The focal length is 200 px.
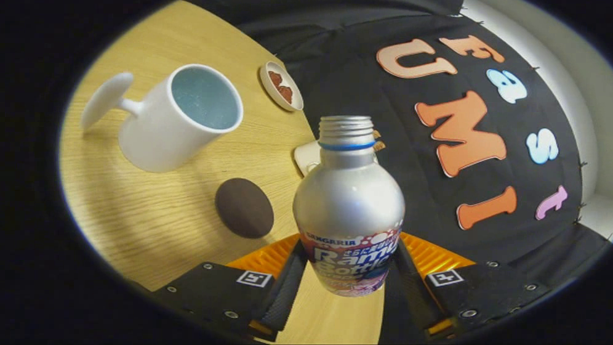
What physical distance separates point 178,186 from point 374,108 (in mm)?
715

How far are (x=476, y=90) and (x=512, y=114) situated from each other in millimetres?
199

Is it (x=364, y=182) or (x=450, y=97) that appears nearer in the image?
(x=364, y=182)

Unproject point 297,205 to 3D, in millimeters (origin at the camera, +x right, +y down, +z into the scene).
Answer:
(-5, 21, 112)

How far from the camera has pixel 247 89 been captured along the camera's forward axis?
39.0cm

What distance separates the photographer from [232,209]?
0.240m

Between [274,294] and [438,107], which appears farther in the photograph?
[438,107]

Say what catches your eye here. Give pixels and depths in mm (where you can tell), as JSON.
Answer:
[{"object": "white mug", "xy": [176, 116], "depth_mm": 101}, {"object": "small white dish", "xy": [281, 86]}, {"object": "wooden table", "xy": [149, 224]}, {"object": "silver bottle", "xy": [348, 206], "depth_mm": 94}, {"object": "dark brown round coaster", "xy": [244, 207], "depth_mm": 261}]

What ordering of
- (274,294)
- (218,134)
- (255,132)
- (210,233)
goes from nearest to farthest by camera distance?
(274,294) → (218,134) → (210,233) → (255,132)

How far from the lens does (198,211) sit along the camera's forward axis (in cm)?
19.2

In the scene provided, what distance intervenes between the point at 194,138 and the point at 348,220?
0.113 m

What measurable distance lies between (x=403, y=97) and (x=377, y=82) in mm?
121

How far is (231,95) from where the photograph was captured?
16.7 cm

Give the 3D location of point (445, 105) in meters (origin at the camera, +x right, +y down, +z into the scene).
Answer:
(0.509, -0.292, 0.580)

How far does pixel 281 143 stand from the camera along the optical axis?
443mm

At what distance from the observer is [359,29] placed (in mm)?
637

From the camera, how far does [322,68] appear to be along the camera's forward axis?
2.475 ft

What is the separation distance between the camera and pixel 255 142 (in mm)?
353
